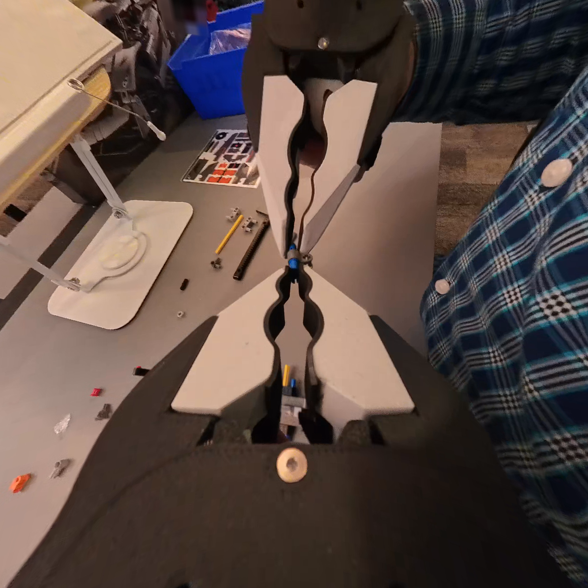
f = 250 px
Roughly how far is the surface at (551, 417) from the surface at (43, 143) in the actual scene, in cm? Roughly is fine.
about 42 cm
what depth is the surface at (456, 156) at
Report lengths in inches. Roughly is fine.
about 50 in
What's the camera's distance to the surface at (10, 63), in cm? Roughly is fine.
about 24 cm
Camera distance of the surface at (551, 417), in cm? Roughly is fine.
about 9 cm
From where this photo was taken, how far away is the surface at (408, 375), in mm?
about 72 mm
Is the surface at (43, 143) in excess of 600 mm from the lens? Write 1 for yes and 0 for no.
0
